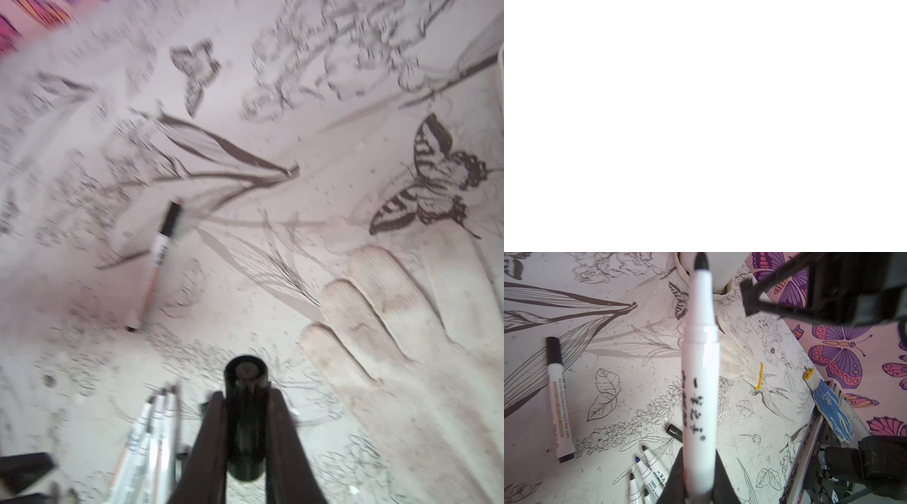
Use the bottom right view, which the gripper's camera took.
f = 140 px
Input: Is the held pen at (700, 374) or is the capped pen at (559, 400) the farther one from the camera?
Output: capped pen
